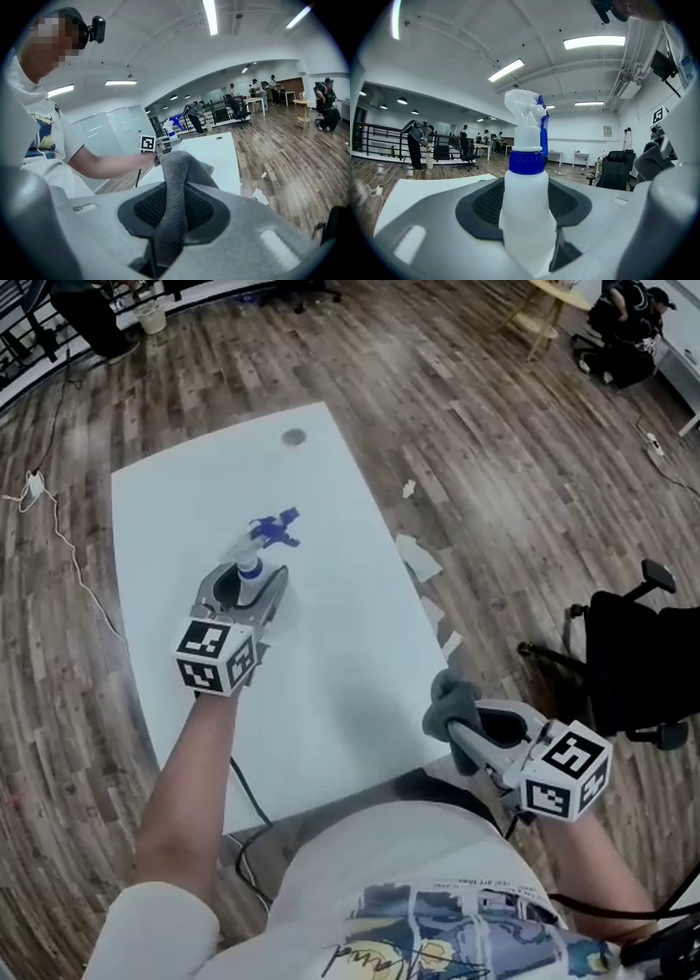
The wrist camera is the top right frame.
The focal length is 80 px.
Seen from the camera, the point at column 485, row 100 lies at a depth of 318 centimeters.
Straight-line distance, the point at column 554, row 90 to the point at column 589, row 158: 376 centimeters.
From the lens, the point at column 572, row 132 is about 409 centimeters away.
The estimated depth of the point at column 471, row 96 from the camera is 264 centimeters.
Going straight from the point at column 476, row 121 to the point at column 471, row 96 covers 267 centimeters.
